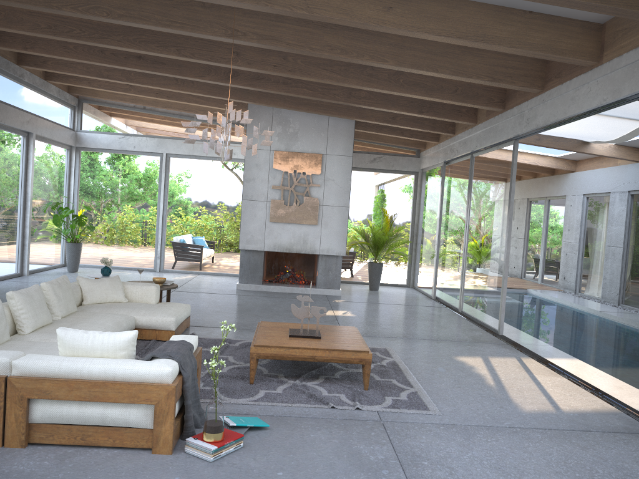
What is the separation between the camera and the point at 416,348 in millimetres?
6584

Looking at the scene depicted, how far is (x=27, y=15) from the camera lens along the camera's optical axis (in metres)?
7.29

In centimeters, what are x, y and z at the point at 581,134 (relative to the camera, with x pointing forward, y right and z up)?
(1033, 490, 196)

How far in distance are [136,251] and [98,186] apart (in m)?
1.68

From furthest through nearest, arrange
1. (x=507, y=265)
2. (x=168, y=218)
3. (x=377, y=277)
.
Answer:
(x=168, y=218) → (x=377, y=277) → (x=507, y=265)

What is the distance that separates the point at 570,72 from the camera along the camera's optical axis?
588 cm

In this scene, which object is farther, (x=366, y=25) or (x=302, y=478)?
(x=366, y=25)

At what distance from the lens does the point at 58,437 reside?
130 inches

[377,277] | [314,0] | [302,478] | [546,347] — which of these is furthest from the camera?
[377,277]

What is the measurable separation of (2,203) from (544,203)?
13442 millimetres

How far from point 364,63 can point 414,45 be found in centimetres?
60

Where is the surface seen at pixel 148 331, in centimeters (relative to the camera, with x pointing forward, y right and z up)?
(600, -186, -100)

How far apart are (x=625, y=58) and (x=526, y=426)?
3.30 metres

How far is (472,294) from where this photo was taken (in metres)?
9.01

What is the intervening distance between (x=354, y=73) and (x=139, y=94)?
514 cm

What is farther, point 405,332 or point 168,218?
point 168,218

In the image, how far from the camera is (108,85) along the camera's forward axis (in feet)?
35.2

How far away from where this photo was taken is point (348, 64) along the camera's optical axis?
7532mm

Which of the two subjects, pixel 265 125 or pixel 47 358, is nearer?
pixel 47 358

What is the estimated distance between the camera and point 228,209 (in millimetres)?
12602

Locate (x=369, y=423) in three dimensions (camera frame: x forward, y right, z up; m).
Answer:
(4.03, 0.37, -1.34)

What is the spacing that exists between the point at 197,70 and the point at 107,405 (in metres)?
6.43

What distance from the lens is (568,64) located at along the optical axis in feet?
19.4
